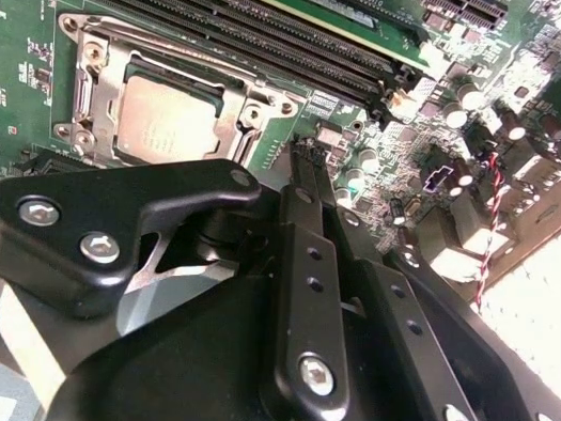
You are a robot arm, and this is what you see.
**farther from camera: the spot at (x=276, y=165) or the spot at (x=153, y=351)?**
The spot at (x=276, y=165)

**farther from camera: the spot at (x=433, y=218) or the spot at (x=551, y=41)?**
The spot at (x=433, y=218)

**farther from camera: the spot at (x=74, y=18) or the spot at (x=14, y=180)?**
The spot at (x=74, y=18)

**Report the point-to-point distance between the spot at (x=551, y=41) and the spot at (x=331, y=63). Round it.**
8 cm

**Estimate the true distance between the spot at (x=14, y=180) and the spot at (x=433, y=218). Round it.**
19 cm

